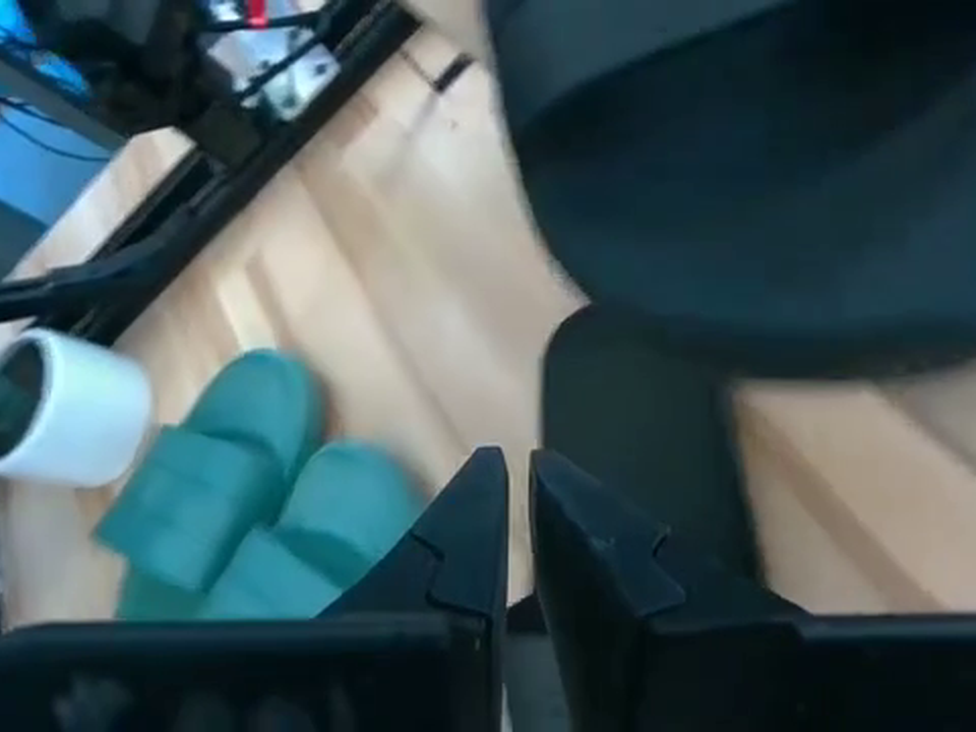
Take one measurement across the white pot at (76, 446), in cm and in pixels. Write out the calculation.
Real size ~ 9.5 cm
Opposite edges: (40, 480), (88, 343)
Apparent size = sqrt((88 - 40)**2 + (480 - 343)**2) = 145 px
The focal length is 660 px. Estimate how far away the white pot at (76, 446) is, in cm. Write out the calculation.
Distance = focal length * real size / apparent size = 660 * 9.5 / 145 = 43.2 cm
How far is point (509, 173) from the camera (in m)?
0.38
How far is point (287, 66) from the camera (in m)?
0.46
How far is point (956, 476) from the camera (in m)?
0.24
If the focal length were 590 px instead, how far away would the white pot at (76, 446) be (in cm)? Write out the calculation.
Distance = focal length * real size / apparent size = 590 * 9.5 / 145 = 38.7 cm
